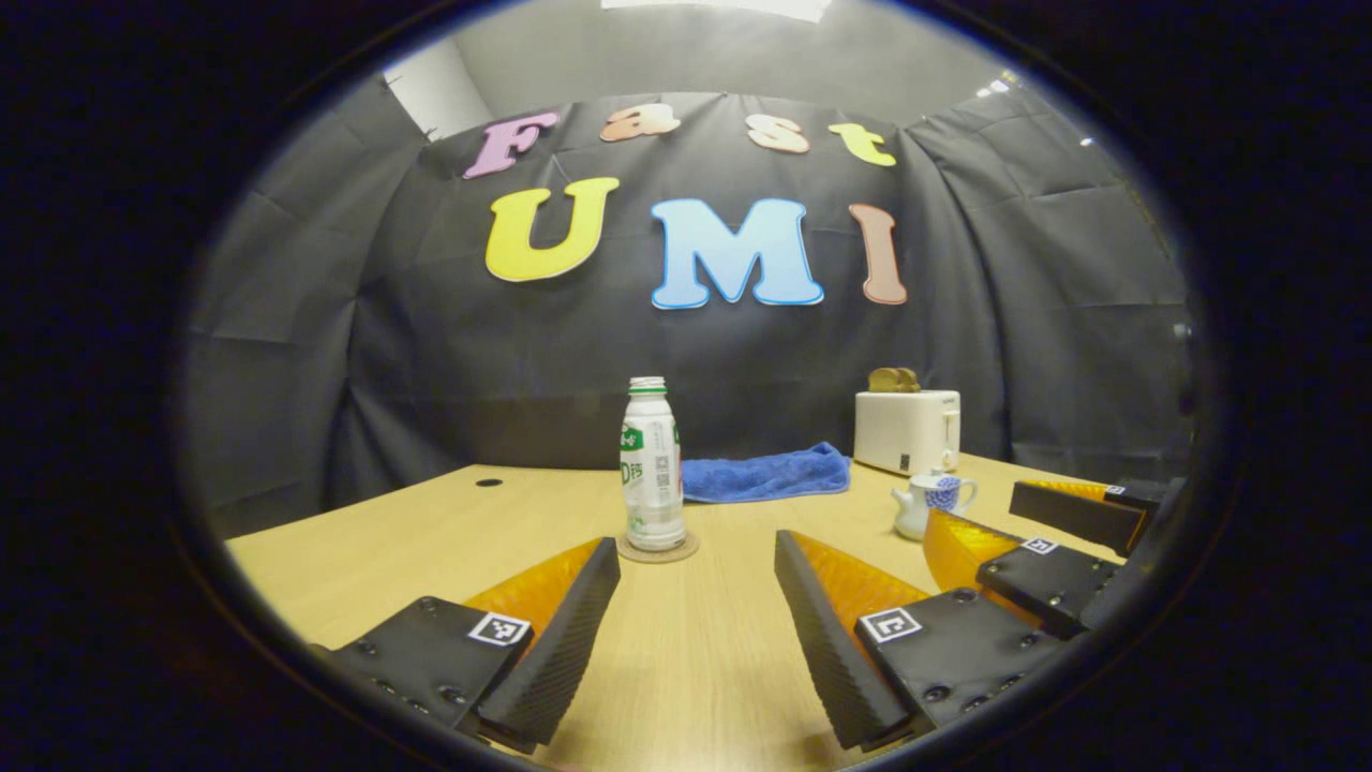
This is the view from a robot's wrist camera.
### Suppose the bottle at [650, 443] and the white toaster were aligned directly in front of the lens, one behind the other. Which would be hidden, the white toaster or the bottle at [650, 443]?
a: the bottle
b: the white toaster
b

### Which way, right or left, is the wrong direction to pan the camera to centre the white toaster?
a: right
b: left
b

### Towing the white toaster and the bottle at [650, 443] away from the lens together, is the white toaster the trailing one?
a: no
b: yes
a

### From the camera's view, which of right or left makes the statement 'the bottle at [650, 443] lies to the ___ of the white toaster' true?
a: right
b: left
b

